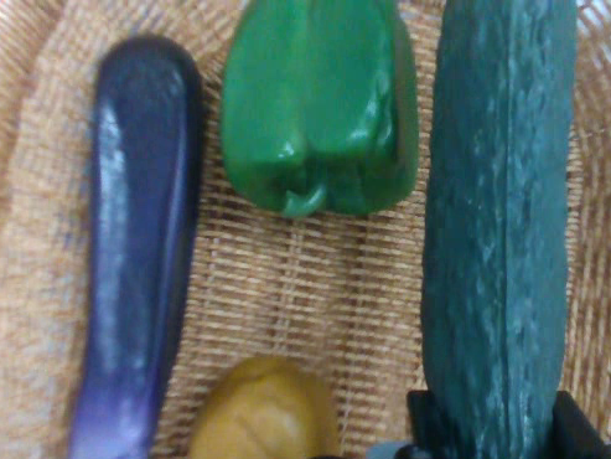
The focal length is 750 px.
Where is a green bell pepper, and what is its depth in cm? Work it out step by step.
Pixel: (320, 117)
Opposite edges: (222, 108), (417, 108)
Size in pixels = 417 - 222 = 195 px
True size ≈ 6.8 cm
Distance from the camera = focal length * true size / size in pixels = 750 * 6.8 / 195 = 26.2 cm
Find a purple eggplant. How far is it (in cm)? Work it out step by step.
Pixel: (146, 111)
Opposite edges: (90, 301), (182, 309)
Size in pixels = sqrt((182 - 90)^2 + (309 - 301)^2) = 92 px
True size ≈ 3.3 cm
Distance from the camera = focal length * true size / size in pixels = 750 * 3.3 / 92 = 26.9 cm
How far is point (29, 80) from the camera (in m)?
0.269
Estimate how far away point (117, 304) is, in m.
0.274
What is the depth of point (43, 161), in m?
0.281
